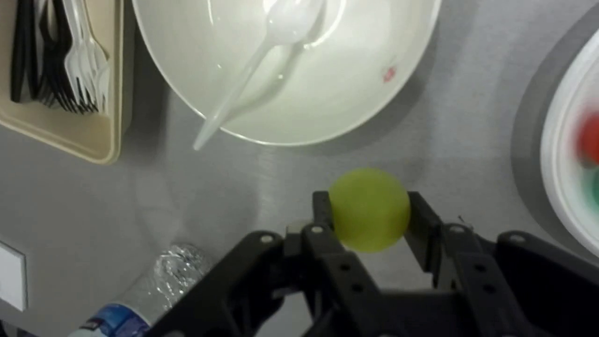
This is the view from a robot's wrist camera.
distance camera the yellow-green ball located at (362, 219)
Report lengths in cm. Somewhere near 14.9 cm.
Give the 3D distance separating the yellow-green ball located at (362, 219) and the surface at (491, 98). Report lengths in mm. I get 160 mm.
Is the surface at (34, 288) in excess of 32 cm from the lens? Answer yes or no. yes
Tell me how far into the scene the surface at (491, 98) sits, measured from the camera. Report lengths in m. Depth: 0.243 m.
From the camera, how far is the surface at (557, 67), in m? Estimated at 0.224 m.
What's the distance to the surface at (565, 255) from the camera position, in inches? Roughly 4.3 in.
